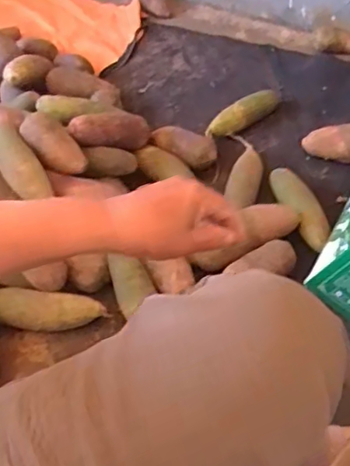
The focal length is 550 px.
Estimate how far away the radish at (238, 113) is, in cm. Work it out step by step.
Endpoints: (206, 135), (277, 92)
Real size ≈ 17.8 cm
Apparent size = √((277 - 206)² + (135 - 92)²) = 83 px
Depth = focal length × real size / apparent size = 550 × 17.8 / 83 = 118.0 cm
